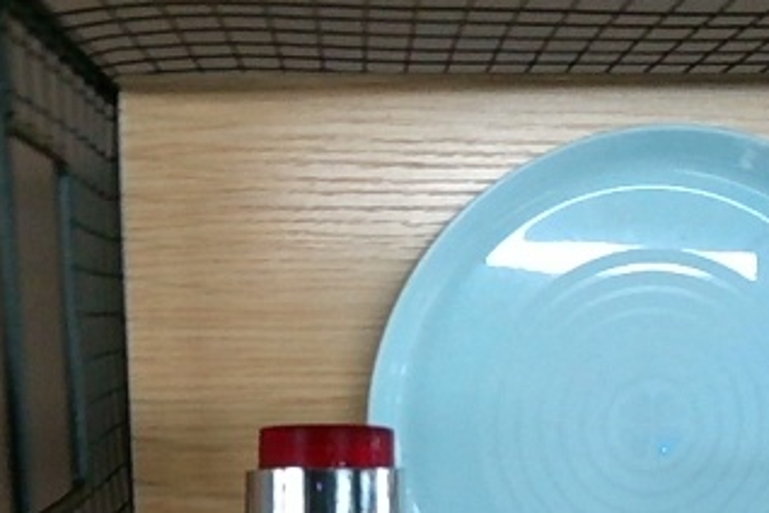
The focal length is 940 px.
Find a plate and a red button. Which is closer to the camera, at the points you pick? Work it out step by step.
Plate: at (666, 395), depth ≈ 30.3 cm
Red button: at (317, 448), depth ≈ 14.3 cm
Depths: 14.3 < 30.3
Answer: red button
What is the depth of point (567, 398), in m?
0.301
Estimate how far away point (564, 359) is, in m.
0.299
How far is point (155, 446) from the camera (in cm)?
29.6
